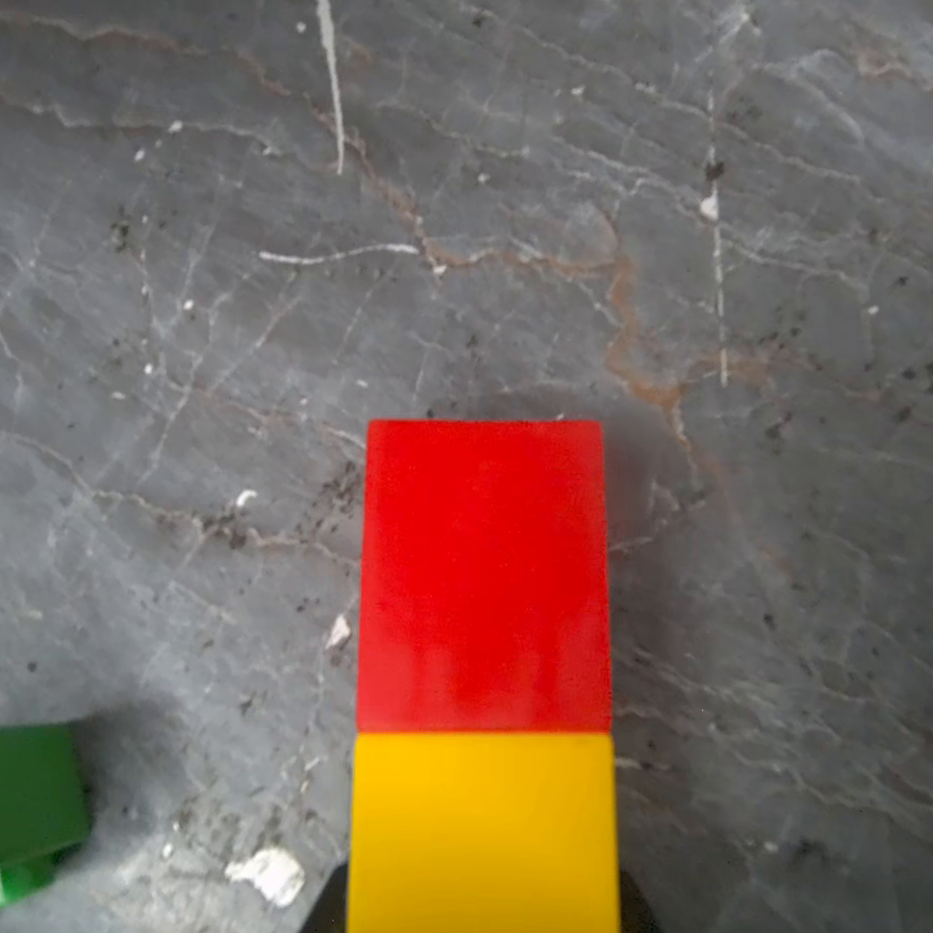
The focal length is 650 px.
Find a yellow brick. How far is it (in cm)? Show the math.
Location: (486, 814)
Opposite edges: (348, 919), (618, 919)
Apparent size = 618 - 348 = 270 px
True size ≈ 3.2 cm
Depth = focal length × true size / apparent size = 650 × 3.2 / 270 = 7.7 cm
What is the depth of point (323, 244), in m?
0.131
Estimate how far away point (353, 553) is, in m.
0.117
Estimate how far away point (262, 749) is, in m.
0.111
